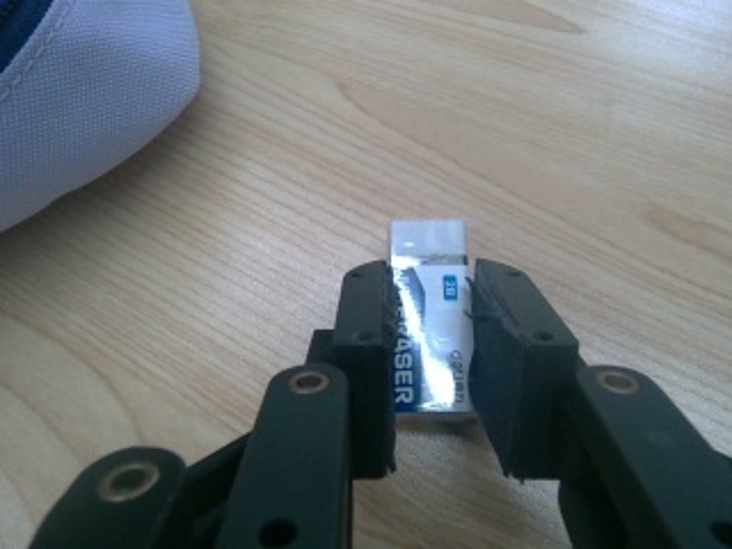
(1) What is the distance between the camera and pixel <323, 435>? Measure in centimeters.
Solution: 6.0 centimeters
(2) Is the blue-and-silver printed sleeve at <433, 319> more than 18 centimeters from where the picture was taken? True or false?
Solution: false
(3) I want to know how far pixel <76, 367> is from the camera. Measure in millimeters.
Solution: 117 millimeters
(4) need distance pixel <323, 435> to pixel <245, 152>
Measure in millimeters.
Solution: 98 millimeters
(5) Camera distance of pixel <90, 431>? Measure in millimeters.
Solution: 111 millimeters
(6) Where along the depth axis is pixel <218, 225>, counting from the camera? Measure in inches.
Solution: 5.1 inches
